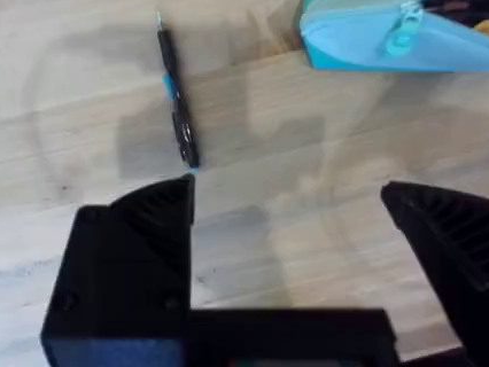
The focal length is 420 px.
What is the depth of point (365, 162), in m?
0.42
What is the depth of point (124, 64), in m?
0.39
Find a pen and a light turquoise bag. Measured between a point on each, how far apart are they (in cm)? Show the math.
Pen: pixel (171, 79), depth ≈ 38.7 cm
Light turquoise bag: pixel (371, 30), depth ≈ 32.0 cm
Gap across the image ≈ 15.9 cm
Depth gap = 38.7 − 32.0 = 6.7 cm
Straight-line distance = √(gap across the image² + depth gap²) = √(15.9² + 6.7²) = 17.3 cm
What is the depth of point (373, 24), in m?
0.32
